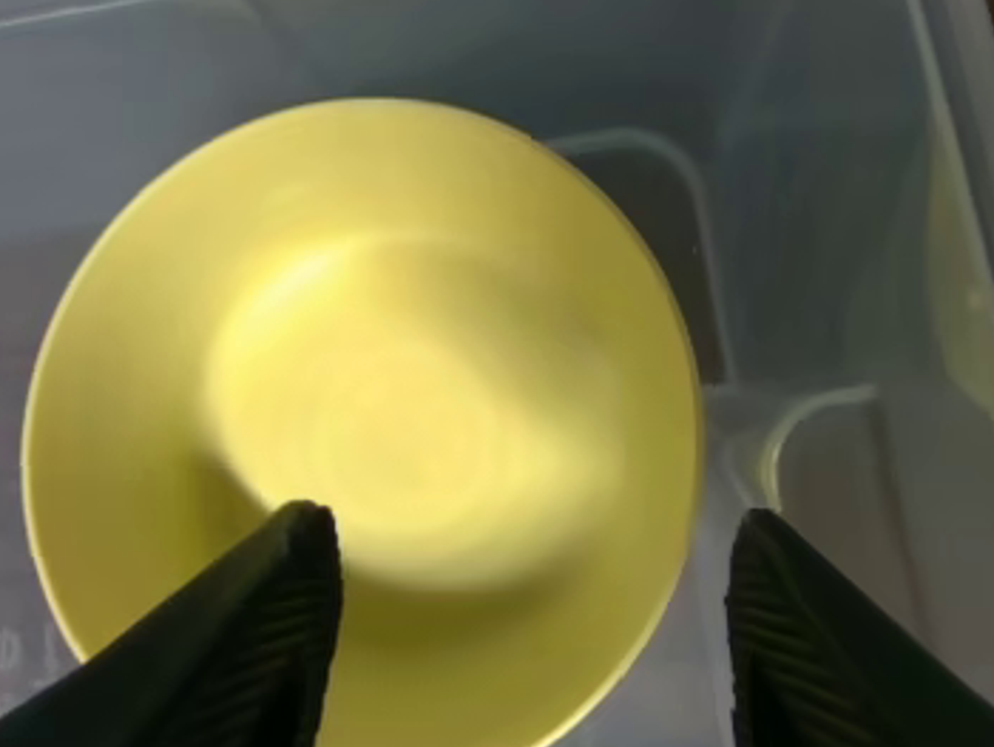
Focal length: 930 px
| fingertip-to-yellow bowl seen at column 293, row 311 distance | 9.8 cm |
